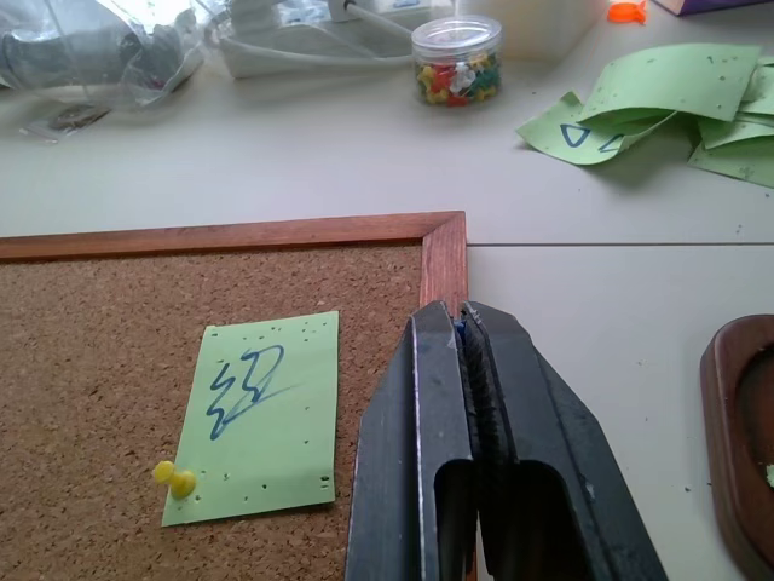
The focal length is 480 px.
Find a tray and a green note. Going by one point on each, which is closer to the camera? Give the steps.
Tray: pixel (726, 401), depth ≈ 13.5 cm
Green note: pixel (254, 418), depth ≈ 15.6 cm
Depths: 13.5 < 15.6
Closer to the camera: tray
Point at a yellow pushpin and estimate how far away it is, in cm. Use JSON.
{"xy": [169, 477], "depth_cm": 13.3}
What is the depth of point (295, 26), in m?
0.348
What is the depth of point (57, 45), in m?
0.344
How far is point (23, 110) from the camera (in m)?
0.390
